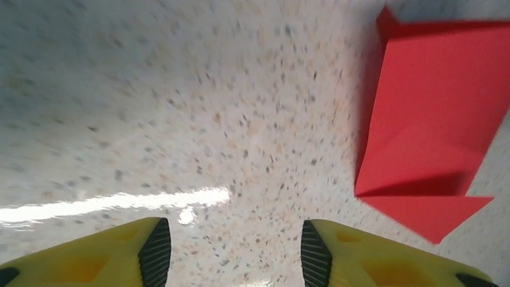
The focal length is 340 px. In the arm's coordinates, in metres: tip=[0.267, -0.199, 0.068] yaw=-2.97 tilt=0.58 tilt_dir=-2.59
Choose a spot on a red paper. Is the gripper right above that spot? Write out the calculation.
Red paper: at (443, 97)
Where the gripper would land: (163, 159)
Gap right in the picture ≈ 0.148 m
Gap up in the picture ≈ 0.015 m
Picture right, in the arm's axes = (cos(yaw), sin(yaw)) = (cos(-2.97), sin(-2.97)) = (-0.985, -0.171)
Picture up, in the arm's axes = (-sin(yaw), cos(yaw)) = (0.171, -0.985)
Move = gap right × picture right + gap up × picture up = 0.148 × (-0.985, -0.171) + 0.015 × (0.171, -0.985) = (-0.143, -0.040) m
Goal = tip + move = (0.267, -0.199) + (-0.143, -0.040) = (0.124, -0.239) m
Length of the move = √((-0.143)² + (-0.040)²) = 0.148 m
Lined up (within 0.02 m)? 0.148 ≥ 0.02, so no
